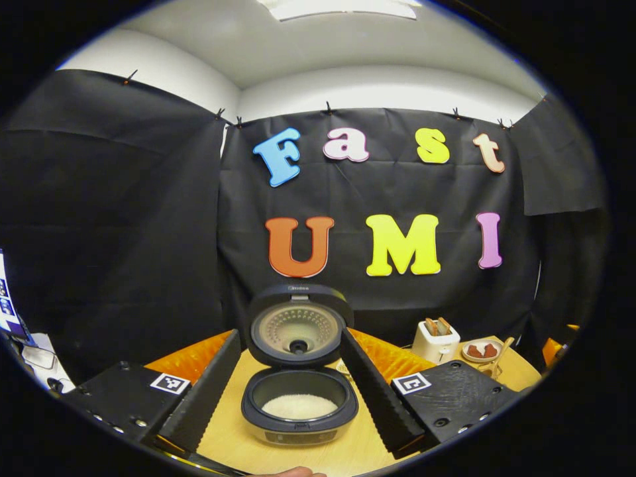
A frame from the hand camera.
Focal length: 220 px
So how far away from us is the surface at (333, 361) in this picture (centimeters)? about 40.0 cm
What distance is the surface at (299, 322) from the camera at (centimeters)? about 38.3 cm
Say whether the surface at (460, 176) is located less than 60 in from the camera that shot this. yes
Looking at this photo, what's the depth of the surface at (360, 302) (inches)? about 34.3 in
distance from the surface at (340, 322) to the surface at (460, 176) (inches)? about 37.7 in
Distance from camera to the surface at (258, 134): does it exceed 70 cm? yes
